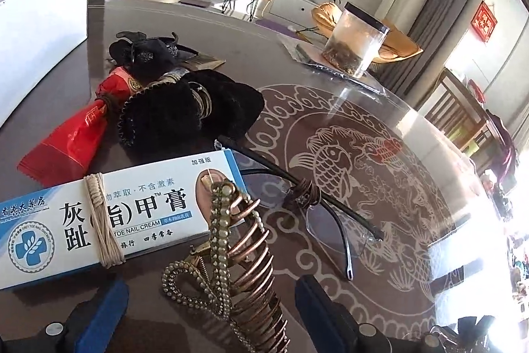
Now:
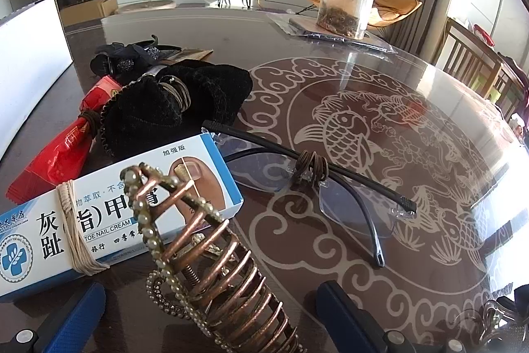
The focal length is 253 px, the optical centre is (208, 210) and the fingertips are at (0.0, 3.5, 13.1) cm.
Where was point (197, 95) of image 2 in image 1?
[218, 108]
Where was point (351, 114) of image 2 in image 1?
[339, 149]
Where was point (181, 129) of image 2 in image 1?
[194, 136]
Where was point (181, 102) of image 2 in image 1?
[202, 111]
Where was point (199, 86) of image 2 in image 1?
[220, 100]
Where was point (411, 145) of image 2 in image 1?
[385, 184]
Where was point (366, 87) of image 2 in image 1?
[355, 126]
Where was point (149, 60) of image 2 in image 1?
[169, 58]
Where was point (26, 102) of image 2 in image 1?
[37, 69]
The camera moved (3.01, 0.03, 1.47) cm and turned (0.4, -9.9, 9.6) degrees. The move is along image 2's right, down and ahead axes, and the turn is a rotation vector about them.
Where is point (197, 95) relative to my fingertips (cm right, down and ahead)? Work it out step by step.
Same point in image 1: (218, 108)
Lens distortion: small
Corrected for the turn = (218, 108) rotated by (-0.4, 9.9, -9.6) degrees = (245, 104)
Shift in x = 245 − 197 = 48 px
Pixels from centre = 245 − 208 = 37 px
Depth = (focal length × move right − pixels from centre × move ahead) ÷ shift = (253 × 3.01 − 37 × 1.47) ÷ 48 = (761.53 − 54.39) ÷ 48 = 707.14 ÷ 48 = 14.7 cm
Right of the camera ≈ -0.7 cm
Down from the camera ≈ -7.3 cm
Offset = (right, down, depth) − fingertips = (-0.7, -7.3, 14.7) − (0.0, 3.5, 13.1) = (-0.7, -10.8, 1.6) cm
Between the fingers? no
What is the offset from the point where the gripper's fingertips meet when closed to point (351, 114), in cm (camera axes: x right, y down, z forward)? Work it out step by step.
Same point in image 1: (339, 149)
Lens distortion: too large to triangulate
Depth by eye ≈ 18.8 cm
Right of the camera ≈ 12.8 cm
Down from the camera ≈ -8.6 cm
Offset = (right, down, depth) − fingertips = (12.8, -8.6, 18.8) − (0.0, 3.5, 13.1) = (12.8, -12.1, 5.7) cm
Between the fingers? no
